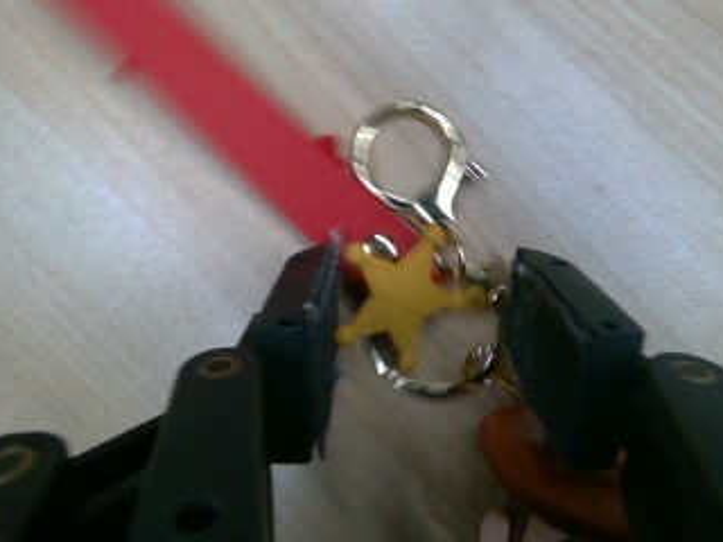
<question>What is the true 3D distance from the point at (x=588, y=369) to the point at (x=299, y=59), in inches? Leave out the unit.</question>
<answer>3.4</answer>
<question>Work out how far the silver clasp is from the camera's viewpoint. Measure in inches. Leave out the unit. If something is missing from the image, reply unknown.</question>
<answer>4.3</answer>
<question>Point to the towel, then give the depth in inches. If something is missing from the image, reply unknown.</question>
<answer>unknown</answer>
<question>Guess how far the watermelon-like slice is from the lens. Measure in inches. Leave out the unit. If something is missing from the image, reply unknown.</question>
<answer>unknown</answer>
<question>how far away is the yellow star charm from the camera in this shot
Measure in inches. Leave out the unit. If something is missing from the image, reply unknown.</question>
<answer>4.2</answer>
